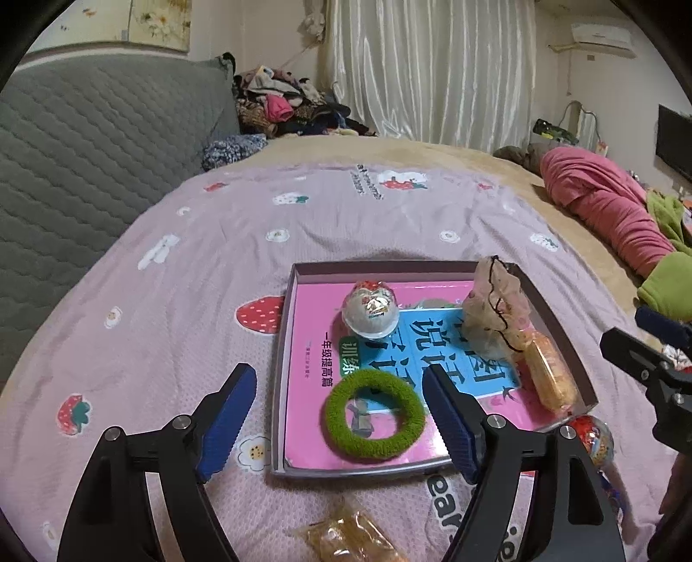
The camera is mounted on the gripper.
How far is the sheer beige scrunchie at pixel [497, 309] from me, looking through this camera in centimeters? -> 23.3 centimeters
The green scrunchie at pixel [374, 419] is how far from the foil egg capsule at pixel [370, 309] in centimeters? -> 9.4 centimeters
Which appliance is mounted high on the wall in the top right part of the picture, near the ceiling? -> A white air conditioner
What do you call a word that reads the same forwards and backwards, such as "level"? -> A palindrome
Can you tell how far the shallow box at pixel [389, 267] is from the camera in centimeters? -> 31.8 centimeters
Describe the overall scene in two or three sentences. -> A bedroom is seen from above a bed with a pale, strawberry-patterned cover, where a shallow box holds a few small items on a pink and blue printed surface. Black gripper jaws with blue pads reach in from the bottom of the view. Behind the bed are a heap of clothes, a silvery curtain and some bundled bedding.
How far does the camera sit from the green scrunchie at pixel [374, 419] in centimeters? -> 20.1 centimeters
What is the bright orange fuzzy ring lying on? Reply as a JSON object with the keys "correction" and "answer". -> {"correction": "The fuzzy ring is green, not orange.", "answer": "It is lying on a printed book or sheet in a shallow box."}
